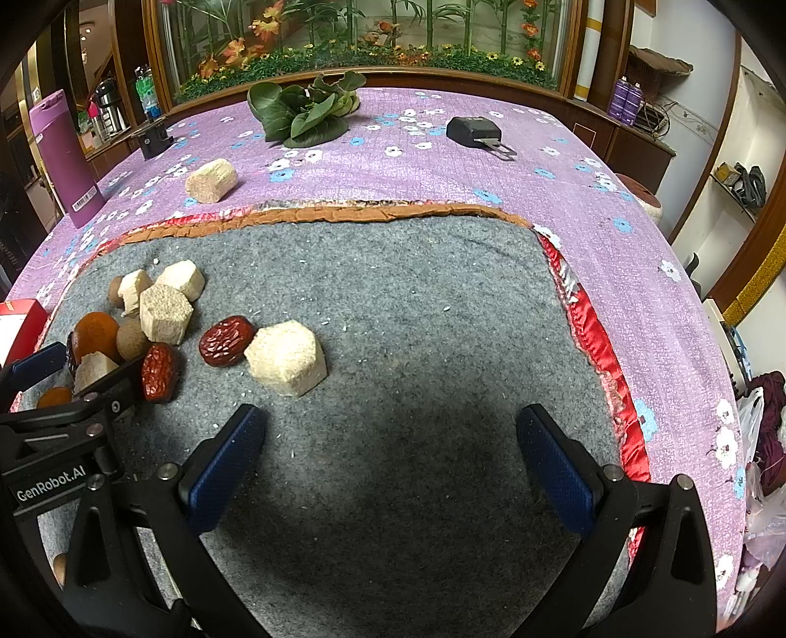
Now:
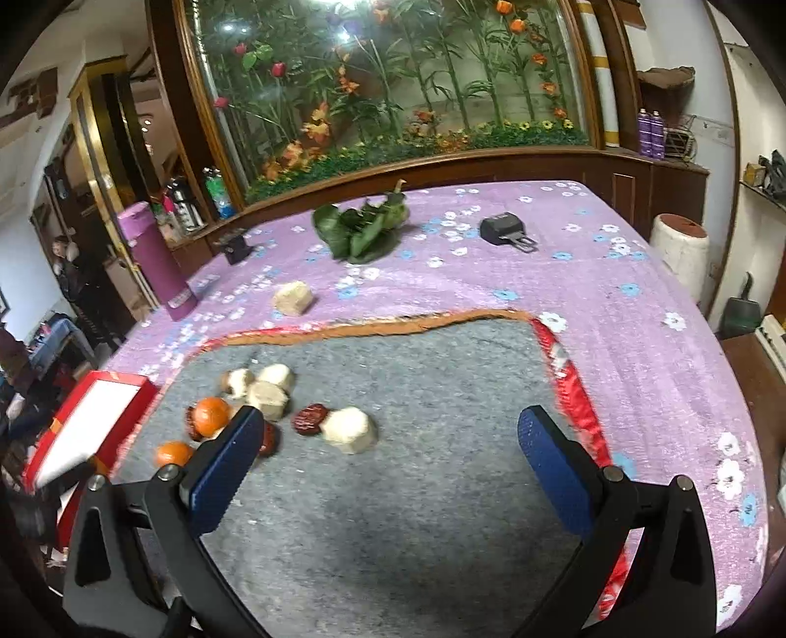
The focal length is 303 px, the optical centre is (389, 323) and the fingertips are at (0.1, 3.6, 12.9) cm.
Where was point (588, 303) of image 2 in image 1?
[580, 226]
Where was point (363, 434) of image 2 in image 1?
[309, 366]
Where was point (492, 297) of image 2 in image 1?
[471, 195]
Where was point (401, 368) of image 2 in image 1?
[358, 266]
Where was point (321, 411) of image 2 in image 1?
[240, 326]
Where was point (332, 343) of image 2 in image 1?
[258, 231]
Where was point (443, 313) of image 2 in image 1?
[413, 202]
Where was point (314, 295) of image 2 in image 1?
[239, 178]
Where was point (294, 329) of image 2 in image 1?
[208, 216]
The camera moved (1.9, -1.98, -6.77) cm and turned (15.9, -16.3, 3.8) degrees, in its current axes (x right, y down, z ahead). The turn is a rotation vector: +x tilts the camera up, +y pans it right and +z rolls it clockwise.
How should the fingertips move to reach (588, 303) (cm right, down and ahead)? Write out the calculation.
Same point in image 1: (580, 226)
Lens distortion: noticeable, but triangulation still works here
Without the rotation = (580, 226) rotated by (-15.9, 16.3, -3.8) degrees = (706, 283)
Disparity in x = 706 - 588 = 118 px
Pixels from centre = 706 - 389 = 317 px
Depth = (focal length · move right - pixels from centre · move ahead) / disparity = (303 · 1.9 - 317 · (-6.77)) / 118 = (575.7 - (-2146.09)) / 118 = 2721.79 / 118 = 23.1 cm
Right of the camera ≈ 18.0 cm
Down from the camera ≈ -1.8 cm
From the fingertips = (right, down, depth) - fingertips = (18.0, -1.8, 23.1) - (0.1, 3.6, 12.9) = (17.9, -5.4, 10.2) cm
Would closing now pinch that exact spot? no
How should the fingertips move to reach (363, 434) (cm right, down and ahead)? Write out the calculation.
Same point in image 1: (309, 366)
Lens distortion: small
Without the rotation = (309, 366) rotated by (-15.9, 16.3, -3.8) degrees = (401, 458)
Disparity in x = 401 - 363 = 38 px
Pixels from centre = 401 - 389 = 12 px
Depth = (focal length · move right - pixels from centre · move ahead) / disparity = (303 · 1.9 - 12 · (-6.77)) / 38 = (575.7 - (-81.24)) / 38 = 656.94 / 38 = 17.3 cm
Right of the camera ≈ -1.6 cm
Down from the camera ≈ 6.7 cm
From the fingertips = (right, down, depth) - fingertips = (-1.6, 6.7, 17.3) - (0.1, 3.6, 12.9) = (-1.7, 3.1, 4.4) cm
Would closing now pinch that exact spot? no
